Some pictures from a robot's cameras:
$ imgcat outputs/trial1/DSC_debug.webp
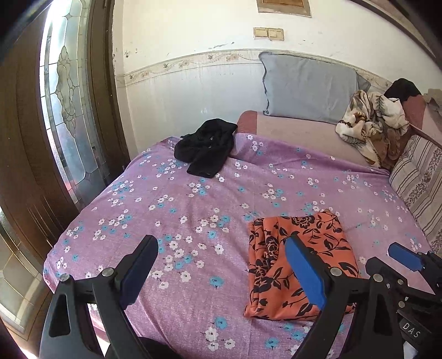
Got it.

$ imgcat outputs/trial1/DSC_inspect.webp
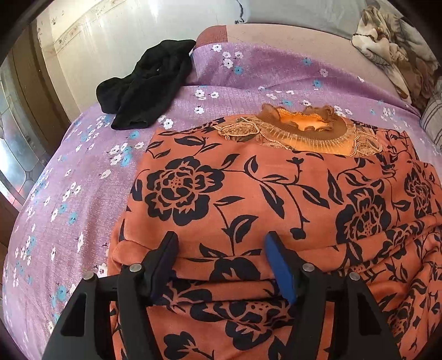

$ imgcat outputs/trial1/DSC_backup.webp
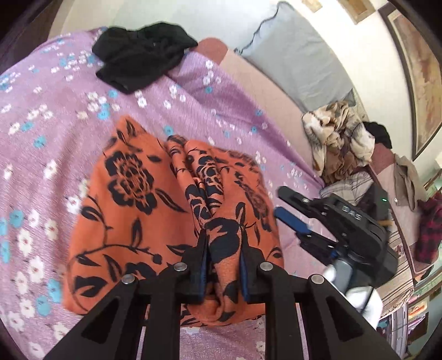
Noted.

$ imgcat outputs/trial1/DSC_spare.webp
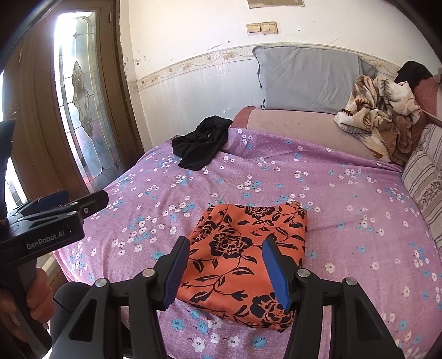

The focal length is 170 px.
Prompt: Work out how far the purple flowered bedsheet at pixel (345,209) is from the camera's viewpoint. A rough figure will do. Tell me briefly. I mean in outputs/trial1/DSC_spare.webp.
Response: Roughly 38 centimeters from the viewpoint.

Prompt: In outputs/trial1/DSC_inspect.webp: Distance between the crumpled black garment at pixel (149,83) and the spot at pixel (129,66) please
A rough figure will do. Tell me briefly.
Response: Estimated: 55 centimeters.

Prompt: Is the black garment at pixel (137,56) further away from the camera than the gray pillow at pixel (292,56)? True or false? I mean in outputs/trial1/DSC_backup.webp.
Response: False

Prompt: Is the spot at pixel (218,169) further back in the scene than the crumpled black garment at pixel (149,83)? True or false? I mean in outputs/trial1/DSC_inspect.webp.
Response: False

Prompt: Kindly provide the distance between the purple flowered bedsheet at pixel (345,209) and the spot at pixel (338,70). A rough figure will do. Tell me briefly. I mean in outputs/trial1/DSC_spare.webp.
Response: Looks like 68 centimeters.

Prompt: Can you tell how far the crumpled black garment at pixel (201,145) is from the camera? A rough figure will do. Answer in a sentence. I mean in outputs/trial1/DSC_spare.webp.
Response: That's 70 centimeters.

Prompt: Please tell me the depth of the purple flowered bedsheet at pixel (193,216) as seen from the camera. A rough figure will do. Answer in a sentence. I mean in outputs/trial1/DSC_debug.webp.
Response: It's about 46 centimeters away.

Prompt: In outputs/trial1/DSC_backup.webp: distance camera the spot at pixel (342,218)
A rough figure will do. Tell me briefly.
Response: About 12 centimeters.

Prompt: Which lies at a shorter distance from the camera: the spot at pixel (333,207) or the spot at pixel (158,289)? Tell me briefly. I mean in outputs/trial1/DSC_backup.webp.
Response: The spot at pixel (158,289), I think.

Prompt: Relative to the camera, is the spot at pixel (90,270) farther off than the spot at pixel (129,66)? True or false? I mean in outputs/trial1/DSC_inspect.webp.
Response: False

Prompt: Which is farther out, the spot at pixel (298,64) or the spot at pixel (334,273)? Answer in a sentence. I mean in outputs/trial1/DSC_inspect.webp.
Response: The spot at pixel (298,64) sits farther back.

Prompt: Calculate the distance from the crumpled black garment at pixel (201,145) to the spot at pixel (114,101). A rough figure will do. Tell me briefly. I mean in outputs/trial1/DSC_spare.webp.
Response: 74 centimeters

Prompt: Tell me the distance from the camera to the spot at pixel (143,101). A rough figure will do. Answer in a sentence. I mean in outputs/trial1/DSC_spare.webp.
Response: The depth is 102 centimeters.

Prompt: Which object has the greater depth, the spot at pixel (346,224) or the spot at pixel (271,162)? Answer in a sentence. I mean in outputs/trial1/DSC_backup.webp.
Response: The spot at pixel (271,162) sits farther back.

